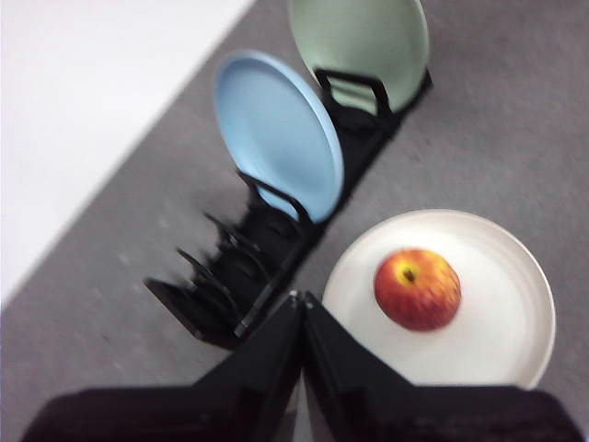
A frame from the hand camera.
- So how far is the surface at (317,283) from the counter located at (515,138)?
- about 26.1 centimetres
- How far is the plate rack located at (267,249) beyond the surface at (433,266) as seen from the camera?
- about 15.6 centimetres
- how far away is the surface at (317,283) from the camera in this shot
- about 47.4 centimetres
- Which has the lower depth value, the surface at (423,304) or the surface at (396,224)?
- the surface at (423,304)
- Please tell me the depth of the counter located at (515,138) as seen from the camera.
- about 43.8 centimetres
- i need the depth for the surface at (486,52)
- about 50.5 centimetres
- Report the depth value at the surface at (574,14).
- about 47.0 centimetres
